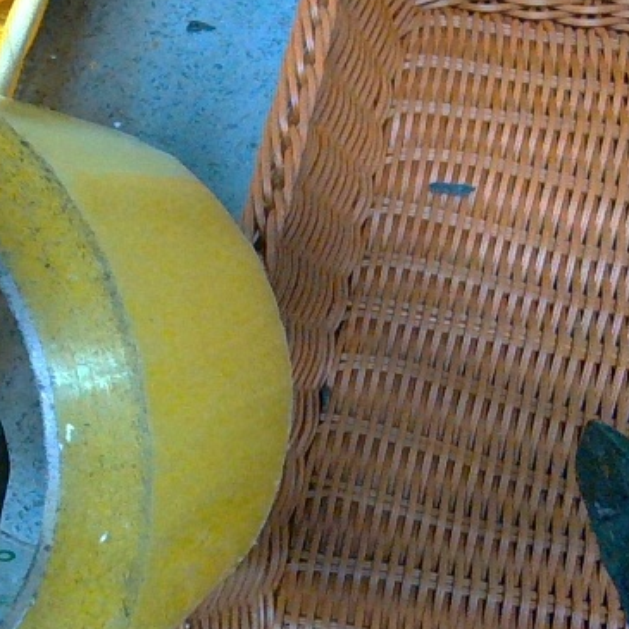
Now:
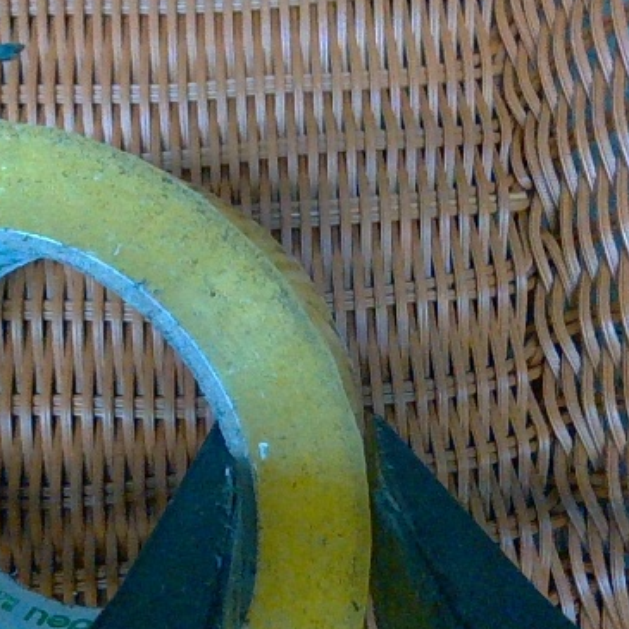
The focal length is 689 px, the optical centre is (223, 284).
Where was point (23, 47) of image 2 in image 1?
[474, 189]
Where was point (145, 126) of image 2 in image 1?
[555, 271]
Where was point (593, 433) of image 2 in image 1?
out of view
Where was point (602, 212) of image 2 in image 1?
out of view
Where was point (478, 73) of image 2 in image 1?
out of view
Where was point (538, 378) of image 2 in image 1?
out of view
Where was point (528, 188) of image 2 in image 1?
out of view
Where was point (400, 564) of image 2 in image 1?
on the gripper
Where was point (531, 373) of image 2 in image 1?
out of view
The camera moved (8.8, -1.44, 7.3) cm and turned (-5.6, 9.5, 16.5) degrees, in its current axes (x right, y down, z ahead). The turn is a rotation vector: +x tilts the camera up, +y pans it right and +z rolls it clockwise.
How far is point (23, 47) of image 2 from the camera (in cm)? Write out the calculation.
In image 1: (474, 189)
Lens distortion: small
Without the rotation = (474, 189) rotated by (5.6, -9.5, -16.5) degrees = (311, 75)
Disparity in x = 311 - 23 = 288 px
Pixels from centre = 311 - 223 = 88 px
Depth = (focal length * move right - pixels from centre * move ahead) / disparity = (689 * 8.8 - 88 * 7.3) / 288 = (6063.2 - 642.4) / 288 = 5420.8 / 288 = 18.8 cm
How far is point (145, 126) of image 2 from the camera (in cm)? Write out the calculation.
In image 1: (555, 271)
Lens distortion: small
Without the rotation = (555, 271) rotated by (5.6, -9.5, -16.5) degrees = (403, 133)
Disparity in x = 403 - 145 = 258 px
Pixels from centre = 403 - 223 = 180 px
Depth = (focal length * move right - pixels from centre * move ahead) / disparity = (689 * 8.8 - 180 * 7.3) / 258 = (6063.2 - 1314) / 258 = 4749.2 / 258 = 18.4 cm
